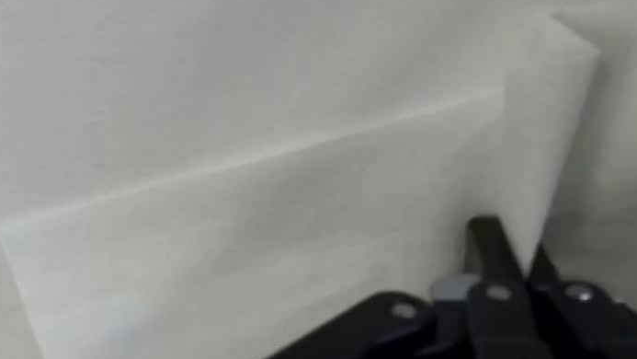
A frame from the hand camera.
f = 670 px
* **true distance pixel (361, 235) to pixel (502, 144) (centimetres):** 4.1
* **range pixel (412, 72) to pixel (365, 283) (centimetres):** 5.5
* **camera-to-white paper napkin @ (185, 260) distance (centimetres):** 17.0
